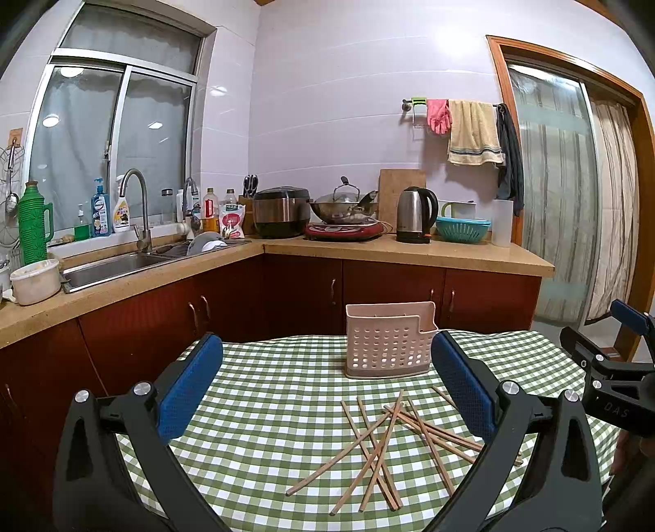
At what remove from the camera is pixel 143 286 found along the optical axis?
52.5 cm

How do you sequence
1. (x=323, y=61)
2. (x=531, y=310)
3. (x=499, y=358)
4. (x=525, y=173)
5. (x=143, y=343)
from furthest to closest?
1. (x=323, y=61)
2. (x=525, y=173)
3. (x=531, y=310)
4. (x=143, y=343)
5. (x=499, y=358)

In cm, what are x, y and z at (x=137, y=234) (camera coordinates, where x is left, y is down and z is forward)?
(81.0, -12.8, 84.5)

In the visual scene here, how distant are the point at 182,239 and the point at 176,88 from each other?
1.061 meters

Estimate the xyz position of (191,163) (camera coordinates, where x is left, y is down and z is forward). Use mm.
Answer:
(834, -614, 1289)

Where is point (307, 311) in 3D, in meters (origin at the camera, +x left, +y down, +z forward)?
(0.085, 0.188, 1.010)

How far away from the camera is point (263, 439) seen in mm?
313

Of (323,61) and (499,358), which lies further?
(323,61)

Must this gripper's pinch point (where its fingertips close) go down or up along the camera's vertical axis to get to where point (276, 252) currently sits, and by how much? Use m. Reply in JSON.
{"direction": "up", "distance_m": 0.083}

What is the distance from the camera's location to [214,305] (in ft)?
2.599

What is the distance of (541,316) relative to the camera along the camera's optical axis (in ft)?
3.953

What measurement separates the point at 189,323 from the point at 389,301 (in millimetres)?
673

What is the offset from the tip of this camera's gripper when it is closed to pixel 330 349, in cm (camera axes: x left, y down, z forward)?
(-0.7, 17.0, 45.9)

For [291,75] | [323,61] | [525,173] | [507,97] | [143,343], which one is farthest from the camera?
[291,75]

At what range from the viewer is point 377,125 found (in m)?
1.244

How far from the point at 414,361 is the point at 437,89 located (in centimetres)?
136.9

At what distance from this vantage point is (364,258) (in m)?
0.854

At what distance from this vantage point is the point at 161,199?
1175 millimetres

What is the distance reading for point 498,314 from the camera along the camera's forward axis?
0.708 m

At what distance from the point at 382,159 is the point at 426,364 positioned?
1.129m

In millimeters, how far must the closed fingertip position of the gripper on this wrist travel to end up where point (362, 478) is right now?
281

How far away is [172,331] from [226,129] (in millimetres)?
1336

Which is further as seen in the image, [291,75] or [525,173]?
[291,75]

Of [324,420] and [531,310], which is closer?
[324,420]

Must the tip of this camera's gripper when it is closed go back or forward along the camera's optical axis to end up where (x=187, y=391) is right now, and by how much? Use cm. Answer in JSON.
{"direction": "back", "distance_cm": 5.4}

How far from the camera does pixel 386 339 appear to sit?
44.8cm

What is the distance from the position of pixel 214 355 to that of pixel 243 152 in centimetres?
176.8
